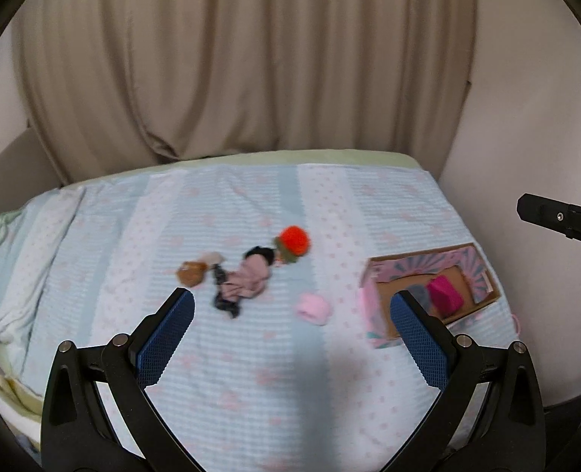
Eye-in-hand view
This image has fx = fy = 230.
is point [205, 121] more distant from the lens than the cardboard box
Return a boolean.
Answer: true
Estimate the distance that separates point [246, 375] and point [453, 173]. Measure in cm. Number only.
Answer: 106.0
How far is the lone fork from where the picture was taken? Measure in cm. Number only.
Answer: not visible
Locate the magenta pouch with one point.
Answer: [445, 298]
